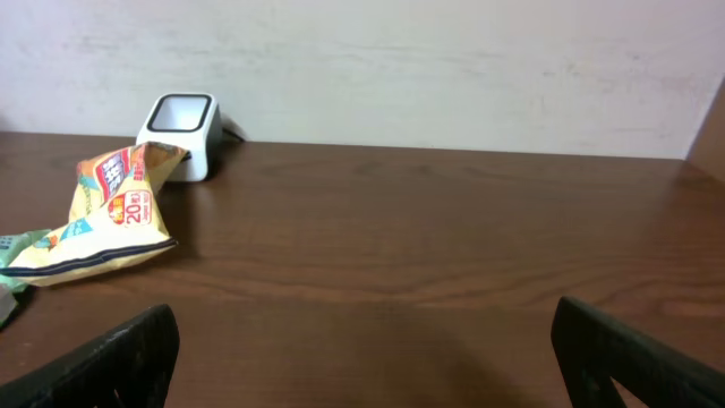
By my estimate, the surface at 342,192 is 0.479 meters from the camera.
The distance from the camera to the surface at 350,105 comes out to 0.580 meters.
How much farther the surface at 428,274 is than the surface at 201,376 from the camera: 0.095 meters.
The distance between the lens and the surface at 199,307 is 0.307 meters.
